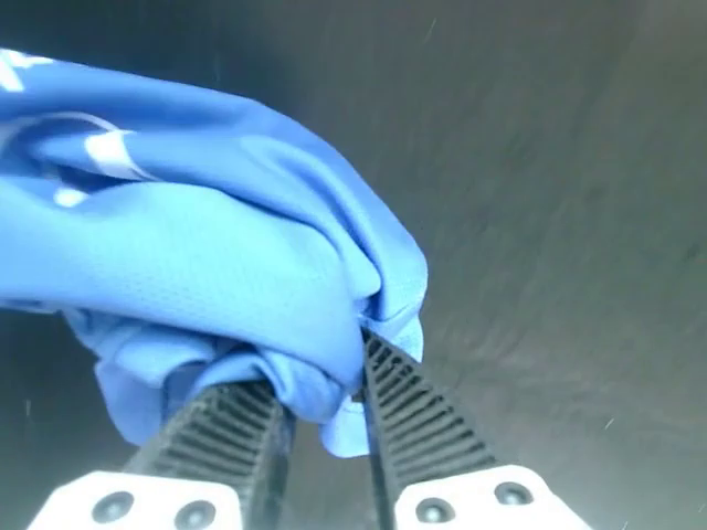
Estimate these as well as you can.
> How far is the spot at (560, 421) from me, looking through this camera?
28.8 cm
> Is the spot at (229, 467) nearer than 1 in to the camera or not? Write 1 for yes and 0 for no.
0
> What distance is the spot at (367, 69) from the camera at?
26.3 cm
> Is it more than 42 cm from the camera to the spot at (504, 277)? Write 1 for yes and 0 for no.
0
